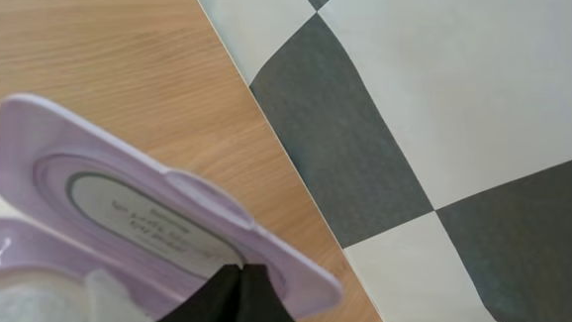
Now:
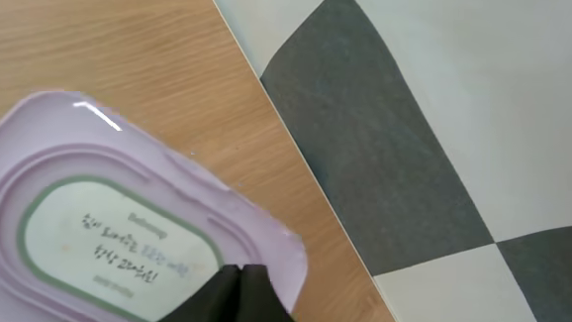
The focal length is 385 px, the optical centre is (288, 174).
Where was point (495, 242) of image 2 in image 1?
[434, 210]
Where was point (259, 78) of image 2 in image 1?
[249, 86]
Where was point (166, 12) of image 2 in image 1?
[172, 30]
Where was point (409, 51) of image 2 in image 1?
[368, 65]
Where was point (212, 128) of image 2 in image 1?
[211, 125]
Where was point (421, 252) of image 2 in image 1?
[380, 224]
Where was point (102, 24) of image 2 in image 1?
[122, 38]
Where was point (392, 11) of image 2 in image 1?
[355, 35]
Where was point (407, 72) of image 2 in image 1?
[367, 81]
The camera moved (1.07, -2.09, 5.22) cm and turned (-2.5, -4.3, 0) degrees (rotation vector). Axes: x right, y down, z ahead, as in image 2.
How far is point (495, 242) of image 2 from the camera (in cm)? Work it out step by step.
Match in image 1: (434, 210)
Lens distortion: small
With the camera's turn undone = (434, 210) rotated by (2.5, 4.3, 0) degrees = (468, 194)
Disparity in y = 194 − 242 = -48 px
Pixels from centre = 194 − 174 = 20 px
Depth = (focal length × move down − pixels from centre × move ahead) ÷ disparity = (385 × (-2.09) − 20 × 5.22) ÷ (-48) = (-804.65 − 104.4) ÷ (-48) = -909.05 ÷ (-48) = 18.9 cm
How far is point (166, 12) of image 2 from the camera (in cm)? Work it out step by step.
Match in image 1: (172, 30)
Lens distortion: small
With the camera's turn undone = (172, 30) rotated by (2.5, 4.3, 0) degrees = (201, 14)
Disparity in x = 201 − 166 = 35 px
Pixels from centre = 201 − 288 = -87 px
Depth = (focal length × move right − pixels from centre × move ahead) ÷ disparity = (385 × 1.07 − (-87) × 5.22) ÷ 35 = (411.95 − (-454.14)) ÷ 35 = 866.09 ÷ 35 = 24.7 cm
